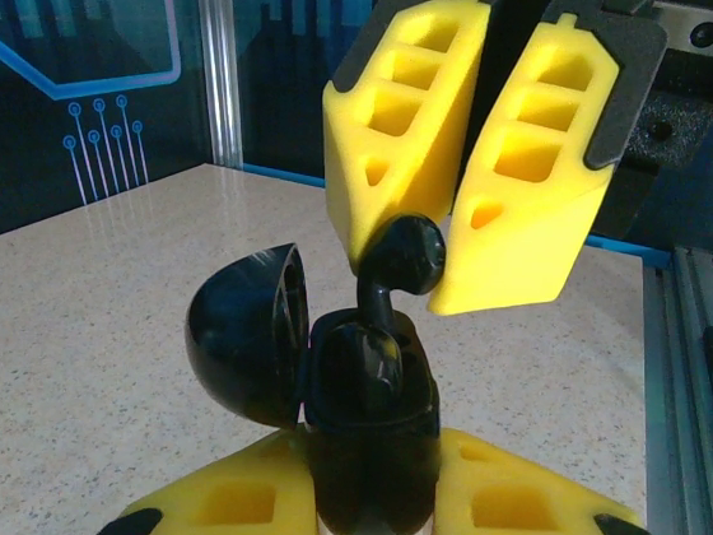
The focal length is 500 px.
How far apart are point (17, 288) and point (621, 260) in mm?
673

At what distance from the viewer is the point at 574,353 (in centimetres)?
43.0

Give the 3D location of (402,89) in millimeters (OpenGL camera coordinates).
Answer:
(9, 36, -101)

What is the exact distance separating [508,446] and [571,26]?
29.7cm

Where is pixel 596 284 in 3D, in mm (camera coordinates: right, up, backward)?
(267, -19, -542)

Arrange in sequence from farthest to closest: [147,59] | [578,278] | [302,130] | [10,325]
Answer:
[302,130] > [147,59] > [578,278] > [10,325]

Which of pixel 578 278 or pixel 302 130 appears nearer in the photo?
pixel 578 278

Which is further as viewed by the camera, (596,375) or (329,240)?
(329,240)

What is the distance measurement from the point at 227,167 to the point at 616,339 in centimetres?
70.2

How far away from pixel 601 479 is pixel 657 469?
0.051 m

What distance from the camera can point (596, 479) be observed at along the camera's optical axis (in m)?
0.312

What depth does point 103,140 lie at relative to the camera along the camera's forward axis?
27.54 inches

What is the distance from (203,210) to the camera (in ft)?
2.270

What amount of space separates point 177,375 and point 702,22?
1.254ft

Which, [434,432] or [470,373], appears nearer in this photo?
[434,432]

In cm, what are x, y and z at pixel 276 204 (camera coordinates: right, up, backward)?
(-11.5, 9.1, -72.3)

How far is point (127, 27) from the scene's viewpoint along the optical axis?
69.6cm

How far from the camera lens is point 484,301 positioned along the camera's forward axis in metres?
0.094

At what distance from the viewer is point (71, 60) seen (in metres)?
0.637

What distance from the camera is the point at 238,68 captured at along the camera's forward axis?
2.776 feet

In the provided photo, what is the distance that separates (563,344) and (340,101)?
402 millimetres

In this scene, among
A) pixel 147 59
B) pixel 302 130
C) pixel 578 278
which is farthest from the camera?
pixel 302 130

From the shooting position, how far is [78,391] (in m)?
0.370
